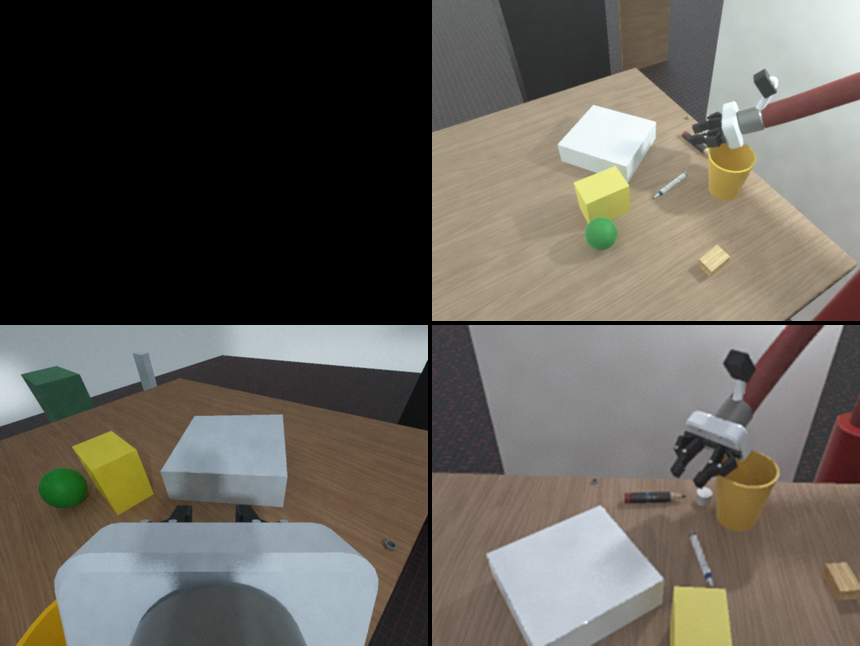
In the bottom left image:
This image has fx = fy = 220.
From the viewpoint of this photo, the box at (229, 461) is 0.274 m away.
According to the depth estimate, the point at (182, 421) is 0.502 m from the camera.
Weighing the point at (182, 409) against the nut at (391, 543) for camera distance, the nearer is the nut at (391, 543).
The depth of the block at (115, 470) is 0.264 m.
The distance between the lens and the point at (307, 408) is 0.483 m.
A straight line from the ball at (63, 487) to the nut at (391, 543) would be 0.383 m long.
